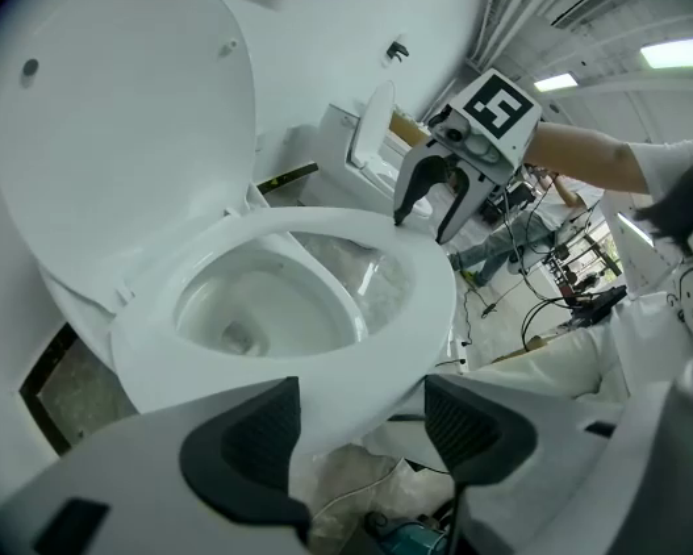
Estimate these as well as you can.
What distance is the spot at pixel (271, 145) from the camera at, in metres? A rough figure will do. 0.85 m
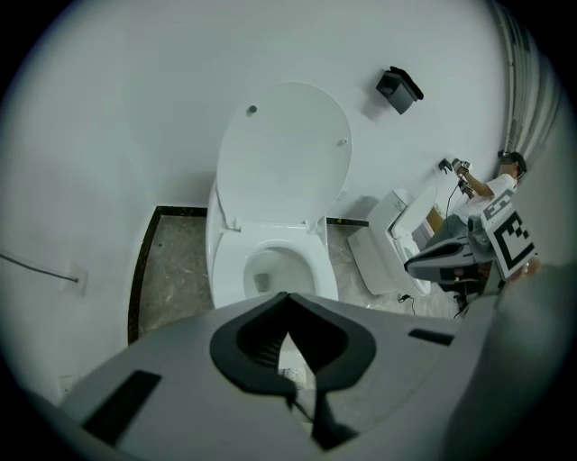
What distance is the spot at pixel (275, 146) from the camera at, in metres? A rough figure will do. 0.30 m
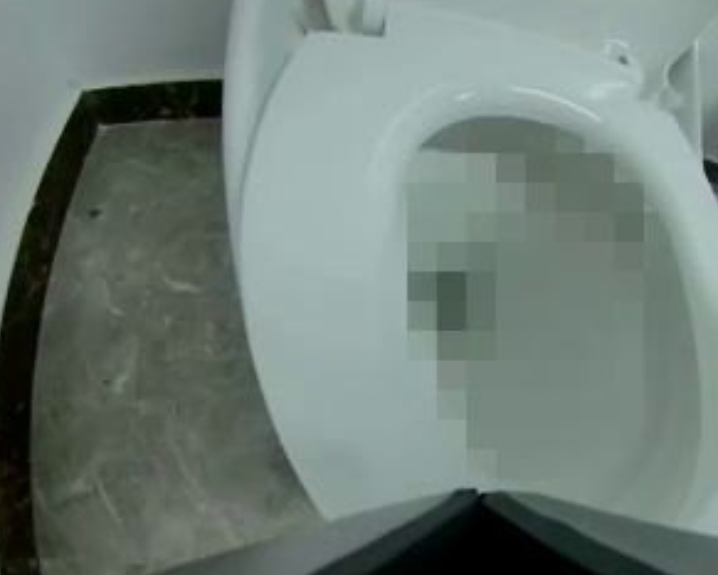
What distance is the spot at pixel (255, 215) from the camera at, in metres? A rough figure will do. 0.19 m
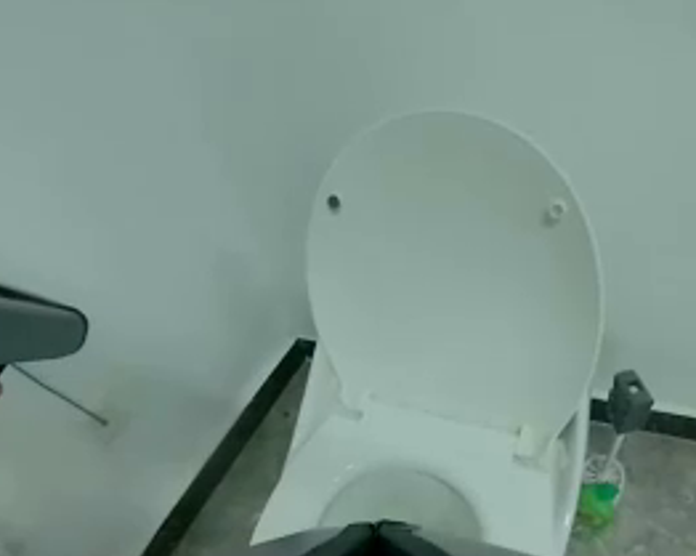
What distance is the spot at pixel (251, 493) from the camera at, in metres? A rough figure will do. 0.99 m
